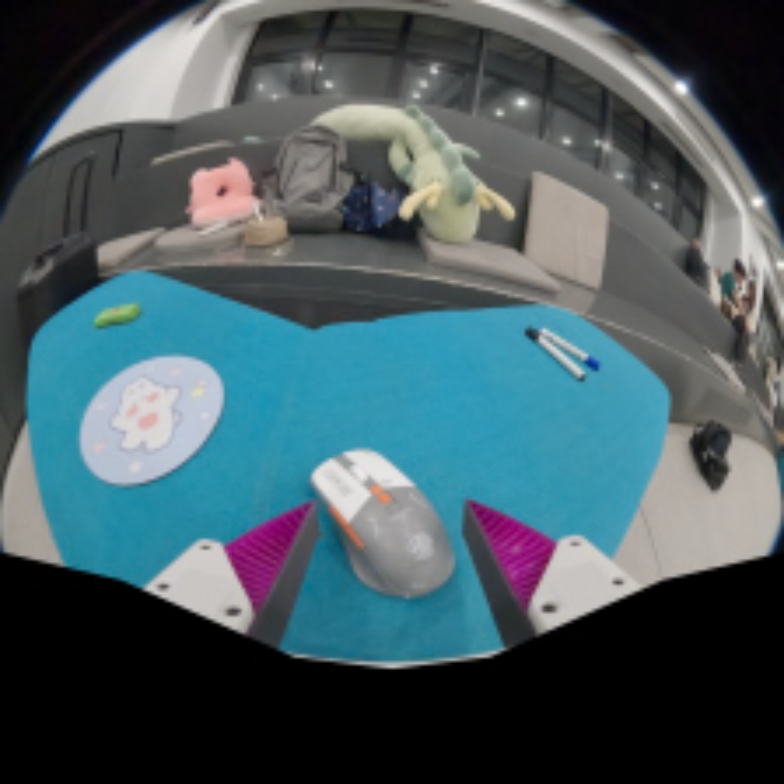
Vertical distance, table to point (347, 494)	31 mm
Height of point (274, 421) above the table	0 mm
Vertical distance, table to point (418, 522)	39 mm
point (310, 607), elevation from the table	0 mm
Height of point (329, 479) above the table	24 mm
